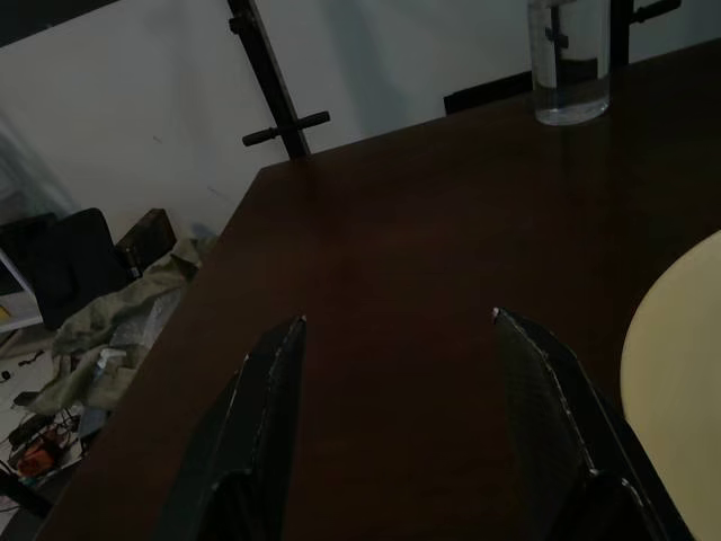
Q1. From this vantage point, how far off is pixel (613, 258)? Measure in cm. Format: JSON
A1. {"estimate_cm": 29.4}

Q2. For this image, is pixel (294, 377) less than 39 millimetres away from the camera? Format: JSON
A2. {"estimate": false}

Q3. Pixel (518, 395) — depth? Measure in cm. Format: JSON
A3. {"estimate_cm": 9.5}

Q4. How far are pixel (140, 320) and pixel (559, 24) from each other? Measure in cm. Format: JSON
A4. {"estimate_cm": 93.1}

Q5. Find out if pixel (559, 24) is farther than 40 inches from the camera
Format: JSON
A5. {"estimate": false}

